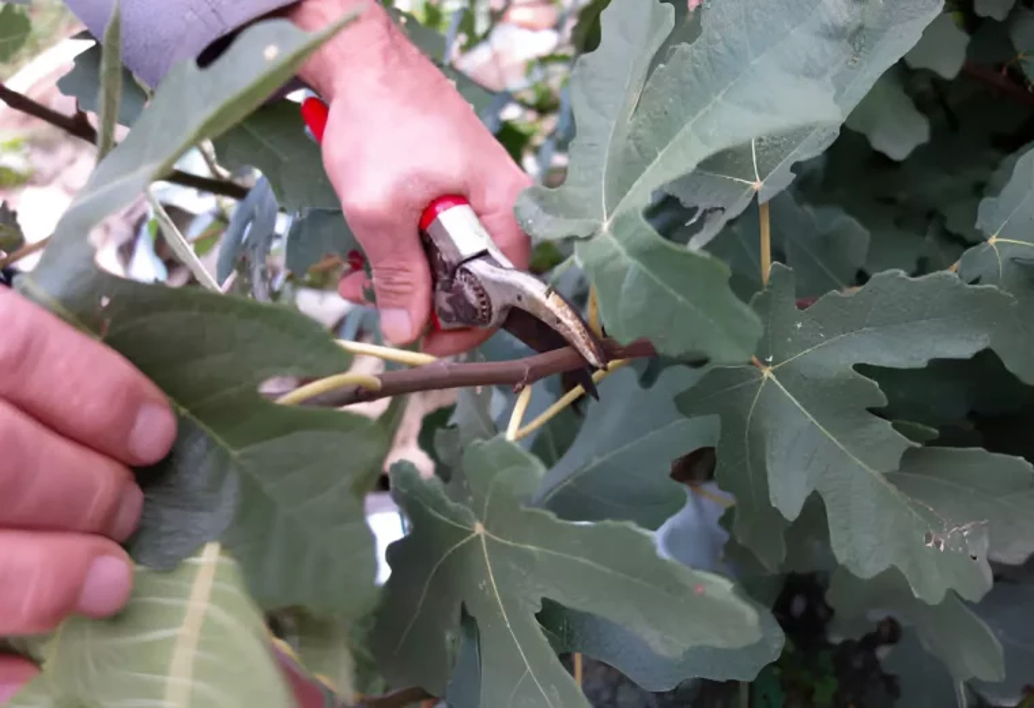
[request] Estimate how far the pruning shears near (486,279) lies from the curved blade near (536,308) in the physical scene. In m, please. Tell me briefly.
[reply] ~0.041 m
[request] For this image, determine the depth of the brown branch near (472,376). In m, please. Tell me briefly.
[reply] Somewhere near 0.484 m.
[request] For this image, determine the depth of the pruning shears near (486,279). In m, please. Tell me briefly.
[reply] 0.532 m, roughly.
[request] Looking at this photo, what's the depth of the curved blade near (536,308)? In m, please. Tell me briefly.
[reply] About 0.501 m from the camera.
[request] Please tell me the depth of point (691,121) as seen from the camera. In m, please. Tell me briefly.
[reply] Looks like 0.409 m.
